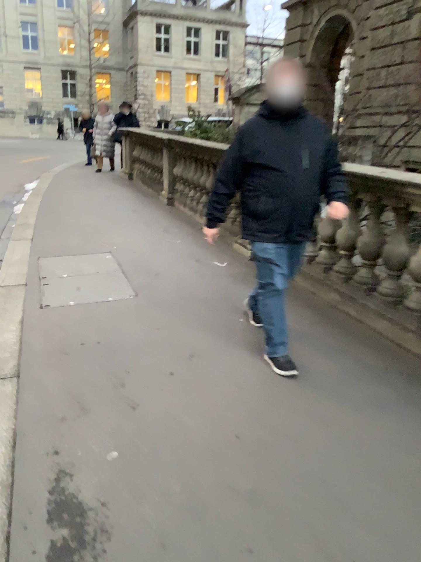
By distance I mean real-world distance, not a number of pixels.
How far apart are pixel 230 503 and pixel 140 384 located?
92 cm

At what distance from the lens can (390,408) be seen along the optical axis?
2340 millimetres

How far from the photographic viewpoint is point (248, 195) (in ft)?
8.69

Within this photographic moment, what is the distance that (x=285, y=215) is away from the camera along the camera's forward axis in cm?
261

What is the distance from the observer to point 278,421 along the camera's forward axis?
7.32 ft

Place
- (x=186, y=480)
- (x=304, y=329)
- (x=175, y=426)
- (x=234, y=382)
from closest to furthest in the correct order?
(x=186, y=480) < (x=175, y=426) < (x=234, y=382) < (x=304, y=329)

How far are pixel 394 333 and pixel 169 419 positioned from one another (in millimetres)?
1622

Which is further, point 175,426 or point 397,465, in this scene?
point 175,426

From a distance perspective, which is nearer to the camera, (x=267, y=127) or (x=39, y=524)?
(x=39, y=524)

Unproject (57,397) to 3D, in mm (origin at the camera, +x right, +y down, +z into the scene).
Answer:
(-785, 629, 2383)

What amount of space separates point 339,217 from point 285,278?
3.50 ft

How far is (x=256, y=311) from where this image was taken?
2.91 m

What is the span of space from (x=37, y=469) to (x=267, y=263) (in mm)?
1571

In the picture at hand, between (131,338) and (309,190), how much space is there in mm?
1447

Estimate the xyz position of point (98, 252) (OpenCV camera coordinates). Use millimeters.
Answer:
(-1158, -233, 4836)

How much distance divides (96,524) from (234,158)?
1.94 meters

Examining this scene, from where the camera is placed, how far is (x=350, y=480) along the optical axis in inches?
73.9

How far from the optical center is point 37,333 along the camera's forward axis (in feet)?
10.1

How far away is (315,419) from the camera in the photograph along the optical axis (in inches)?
88.7

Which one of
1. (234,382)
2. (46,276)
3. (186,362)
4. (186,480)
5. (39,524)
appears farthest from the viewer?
(46,276)

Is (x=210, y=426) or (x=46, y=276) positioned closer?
(x=210, y=426)

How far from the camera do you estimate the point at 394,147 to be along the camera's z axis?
418cm

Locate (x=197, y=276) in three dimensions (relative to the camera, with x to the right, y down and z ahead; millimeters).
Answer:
(-111, 16, 4188)
